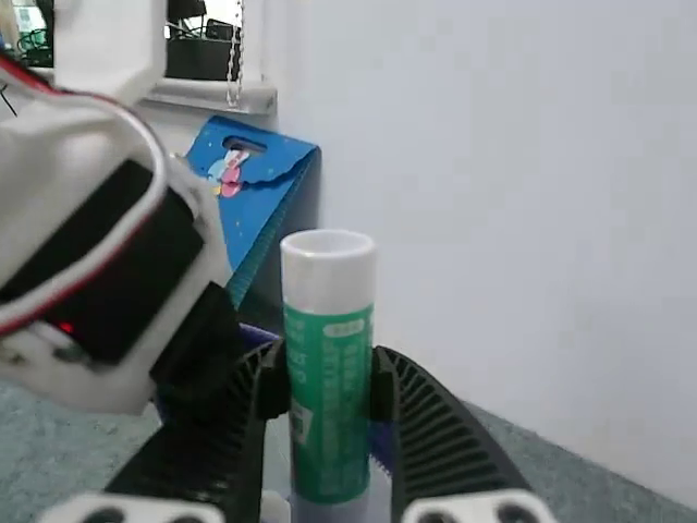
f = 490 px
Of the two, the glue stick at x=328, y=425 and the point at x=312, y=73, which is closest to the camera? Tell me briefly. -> Closer: the glue stick at x=328, y=425
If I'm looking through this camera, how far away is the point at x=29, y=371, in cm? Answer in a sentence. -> That's 8.5 centimeters.
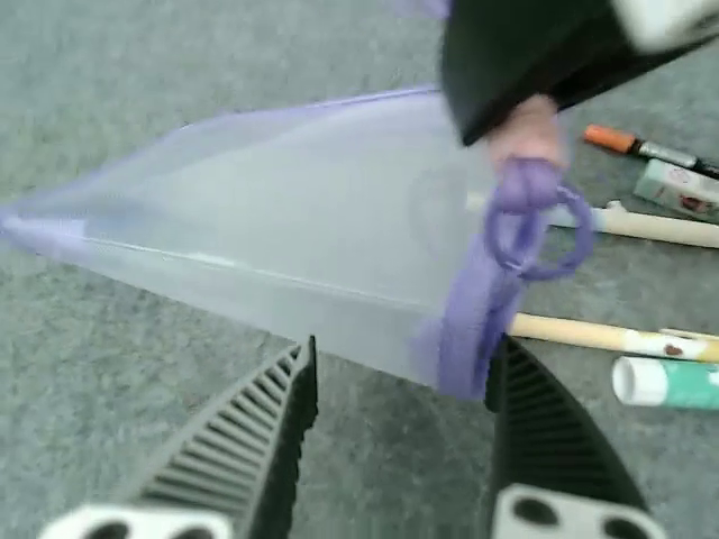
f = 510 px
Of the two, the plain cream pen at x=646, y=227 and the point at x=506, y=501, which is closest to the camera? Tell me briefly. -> Closer: the point at x=506, y=501
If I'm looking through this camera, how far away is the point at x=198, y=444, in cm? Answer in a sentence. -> That's 8.9 centimeters.
